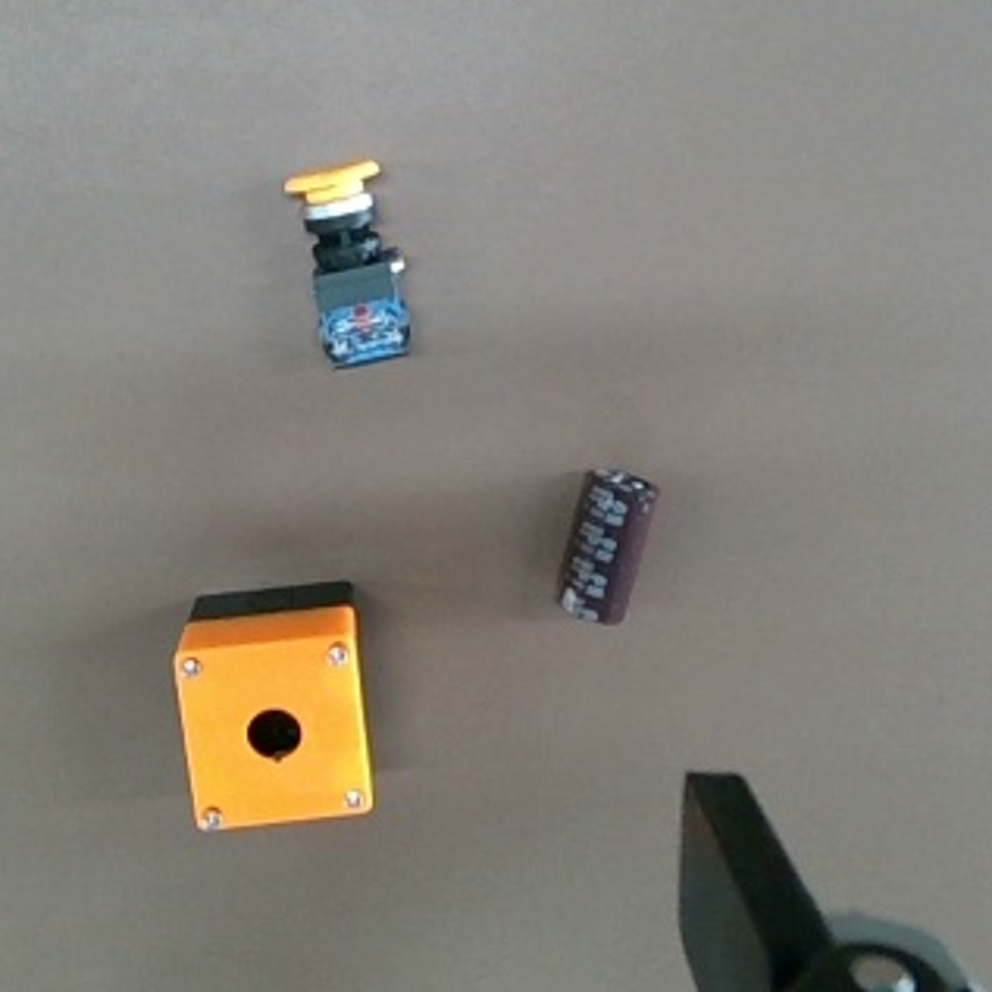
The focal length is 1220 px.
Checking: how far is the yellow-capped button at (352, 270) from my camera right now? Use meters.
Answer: About 0.487m from the camera.
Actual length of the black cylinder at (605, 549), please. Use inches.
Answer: Probably 2.6in.
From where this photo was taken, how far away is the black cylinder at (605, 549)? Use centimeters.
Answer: Roughly 51.6cm from the viewpoint.
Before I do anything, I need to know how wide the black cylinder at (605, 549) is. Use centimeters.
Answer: About 3.2cm.
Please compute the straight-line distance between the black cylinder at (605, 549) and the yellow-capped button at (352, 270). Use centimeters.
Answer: Just about 16.0cm.
